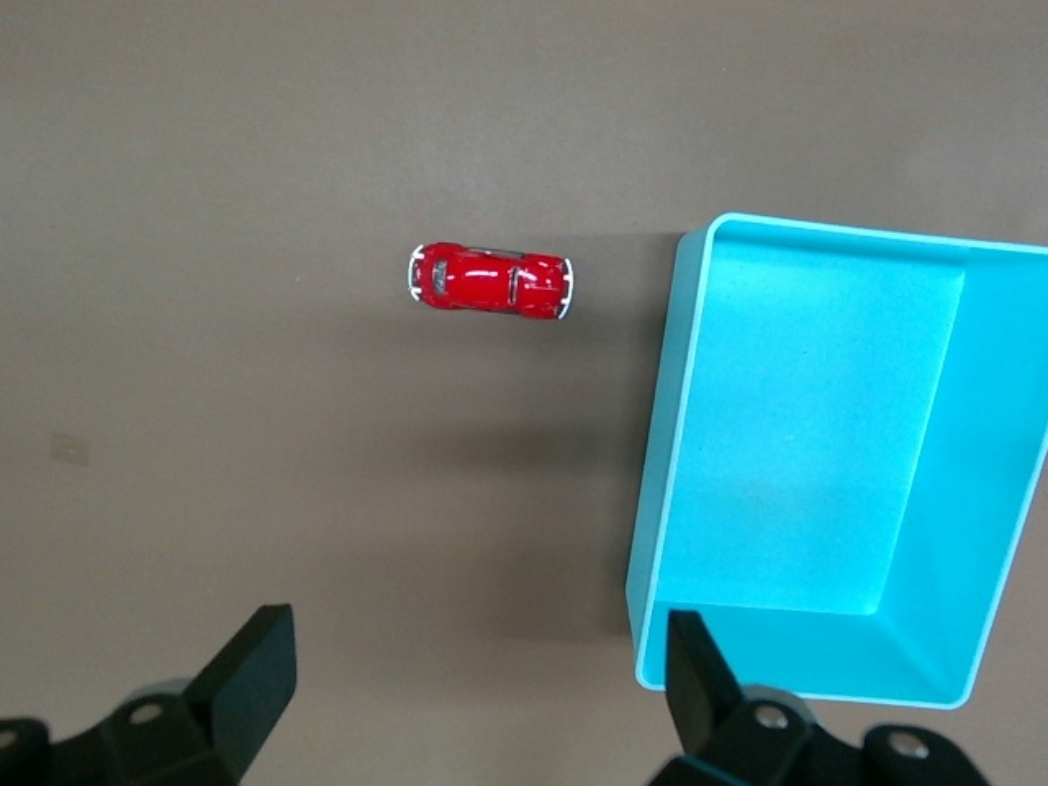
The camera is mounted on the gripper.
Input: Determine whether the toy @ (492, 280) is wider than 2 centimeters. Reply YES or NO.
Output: YES
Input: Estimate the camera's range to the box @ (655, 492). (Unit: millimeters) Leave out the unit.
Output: 434
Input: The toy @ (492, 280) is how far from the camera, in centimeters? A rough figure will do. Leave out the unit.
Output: 43
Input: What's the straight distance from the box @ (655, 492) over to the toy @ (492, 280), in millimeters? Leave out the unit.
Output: 183
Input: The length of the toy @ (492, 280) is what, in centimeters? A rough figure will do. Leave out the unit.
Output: 12
